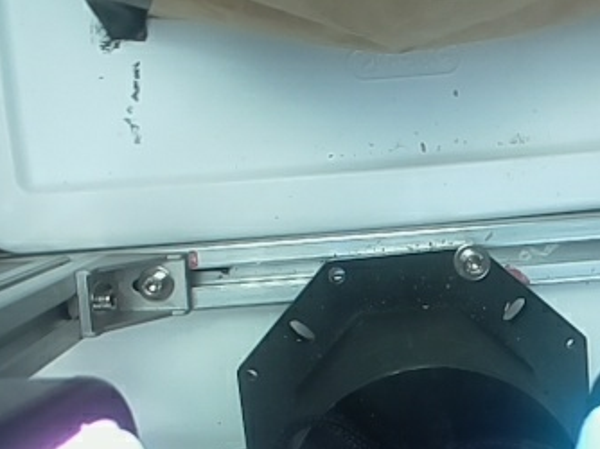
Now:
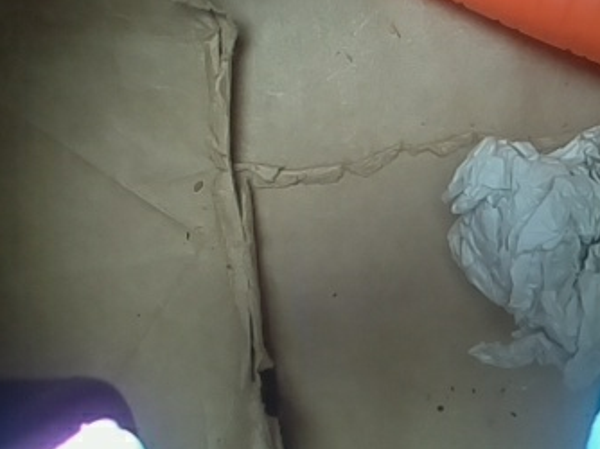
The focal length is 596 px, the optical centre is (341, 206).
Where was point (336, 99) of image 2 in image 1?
out of view
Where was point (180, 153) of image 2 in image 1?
out of view
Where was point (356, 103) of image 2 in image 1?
out of view
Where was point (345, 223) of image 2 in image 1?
out of view
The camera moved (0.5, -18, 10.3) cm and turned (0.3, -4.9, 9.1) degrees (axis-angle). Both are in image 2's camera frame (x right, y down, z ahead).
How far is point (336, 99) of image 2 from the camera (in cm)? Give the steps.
Same point in image 1: out of view, so can't triangulate
Depth ~ 16.0 cm
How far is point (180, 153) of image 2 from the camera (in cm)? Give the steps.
Same point in image 1: out of view, so can't triangulate
Depth ~ 16.6 cm
